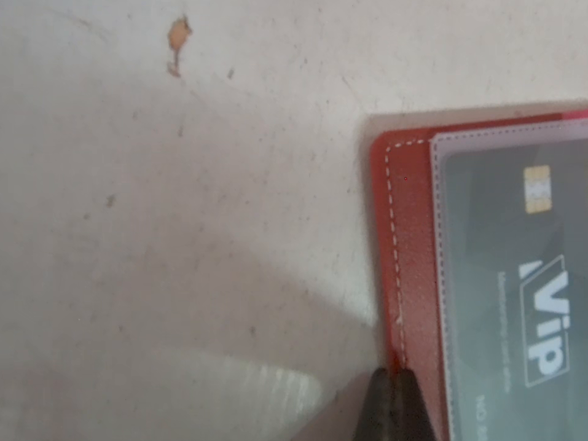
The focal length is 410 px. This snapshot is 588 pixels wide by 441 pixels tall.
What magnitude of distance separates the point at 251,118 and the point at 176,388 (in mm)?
51

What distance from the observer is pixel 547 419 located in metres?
0.105

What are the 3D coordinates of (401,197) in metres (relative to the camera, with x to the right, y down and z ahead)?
(0.025, -0.005, 0.091)

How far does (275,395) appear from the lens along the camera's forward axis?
96mm

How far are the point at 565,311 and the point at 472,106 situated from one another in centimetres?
5.8

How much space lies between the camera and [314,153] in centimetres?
9.0

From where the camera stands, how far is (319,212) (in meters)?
0.092

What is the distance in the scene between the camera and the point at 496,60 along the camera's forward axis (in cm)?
9.4

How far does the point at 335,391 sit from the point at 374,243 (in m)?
0.032

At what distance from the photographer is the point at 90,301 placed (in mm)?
86

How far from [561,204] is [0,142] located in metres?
0.119

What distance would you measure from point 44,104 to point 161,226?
0.088 feet

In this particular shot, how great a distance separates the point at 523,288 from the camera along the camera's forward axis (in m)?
0.098

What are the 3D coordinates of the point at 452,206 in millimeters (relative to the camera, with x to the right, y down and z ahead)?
(37, -3, 92)

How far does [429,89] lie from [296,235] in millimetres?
45

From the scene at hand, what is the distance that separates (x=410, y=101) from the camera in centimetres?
9.2

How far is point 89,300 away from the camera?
0.086m

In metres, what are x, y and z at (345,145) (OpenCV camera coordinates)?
(0.012, -0.016, 0.091)
